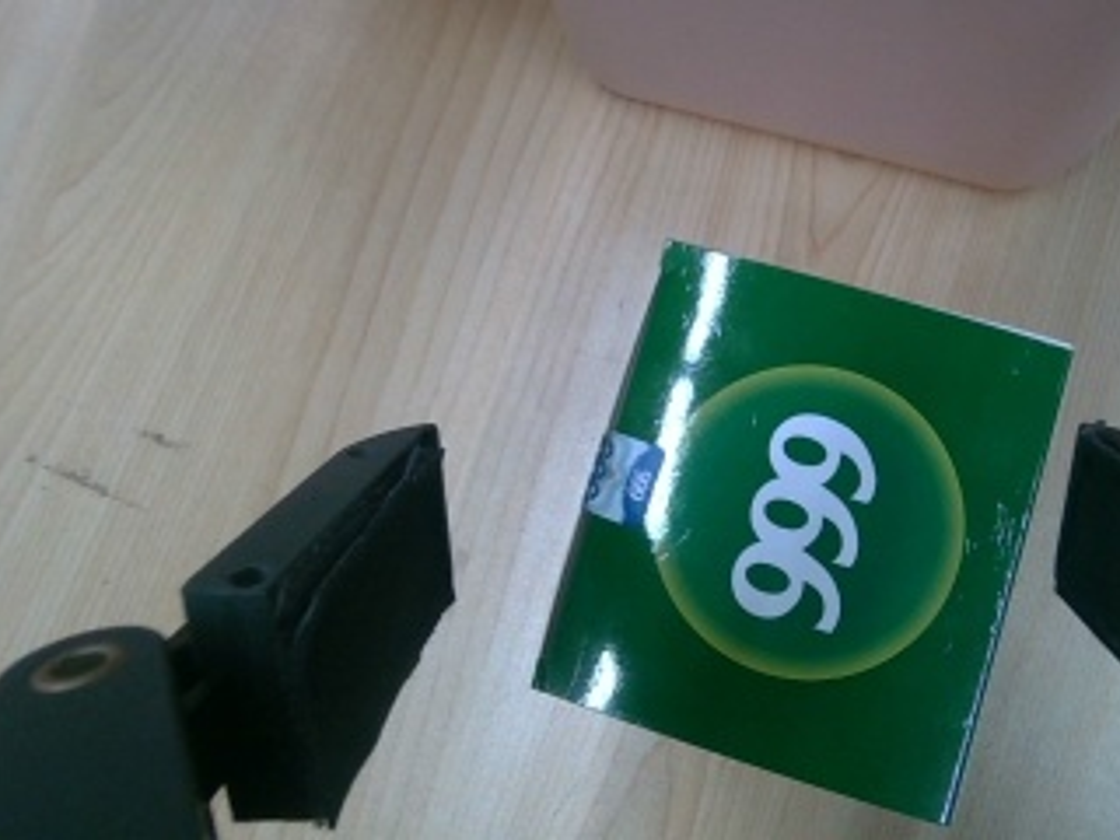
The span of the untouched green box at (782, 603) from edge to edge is 7.3 cm.
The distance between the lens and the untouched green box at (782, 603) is 13.0 cm.
